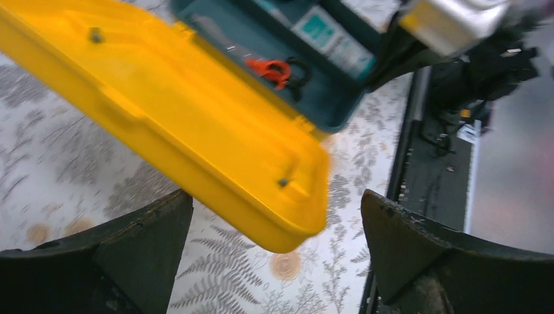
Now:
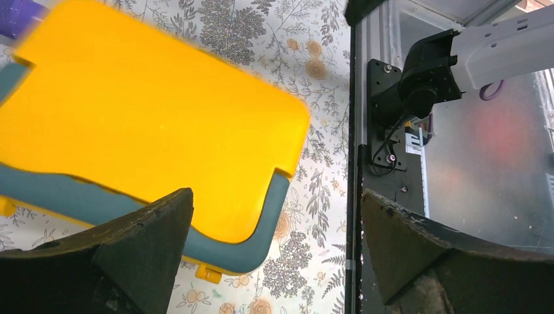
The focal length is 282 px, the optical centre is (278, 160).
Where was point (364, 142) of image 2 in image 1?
[418, 118]
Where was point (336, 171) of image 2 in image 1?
[387, 136]
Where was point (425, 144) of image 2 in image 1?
[480, 136]
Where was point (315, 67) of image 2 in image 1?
hidden
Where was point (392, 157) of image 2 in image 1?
[443, 136]
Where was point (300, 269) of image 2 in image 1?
[337, 208]
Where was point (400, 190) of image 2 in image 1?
[446, 169]
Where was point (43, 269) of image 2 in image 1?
on the gripper
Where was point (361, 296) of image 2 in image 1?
hidden
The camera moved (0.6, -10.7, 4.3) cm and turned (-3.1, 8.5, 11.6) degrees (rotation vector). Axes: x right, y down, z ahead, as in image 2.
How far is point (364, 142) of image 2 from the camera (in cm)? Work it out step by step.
Same point in image 1: (418, 118)
Lens distortion: small
With the camera's turn undone = (418, 118) rotated by (3.1, -8.5, -11.6) degrees = (359, 83)
Shift in y = 83 - 142 = -59 px
Pixels from centre = 83 - 160 = -77 px
Depth = (focal length · move down - pixels from centre · move ahead) / shift = (282 · (-10.7) - (-77) · 4.3) / (-59) = (-3017.4 - (-331.1)) / (-59) = -2686.3 / (-59) = 45.5 cm
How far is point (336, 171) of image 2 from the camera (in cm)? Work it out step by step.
Same point in image 1: (387, 136)
Lens distortion: small
With the camera's turn undone = (387, 136) rotated by (3.1, -8.5, -11.6) degrees = (334, 105)
Shift in y = 105 - 171 = -66 px
Pixels from centre = 105 - 160 = -55 px
Depth = (focal length · move down - pixels from centre · move ahead) / shift = (282 · (-10.7) - (-55) · 4.3) / (-66) = (-3017.4 - (-236.5)) / (-66) = -2780.9 / (-66) = 42.1 cm
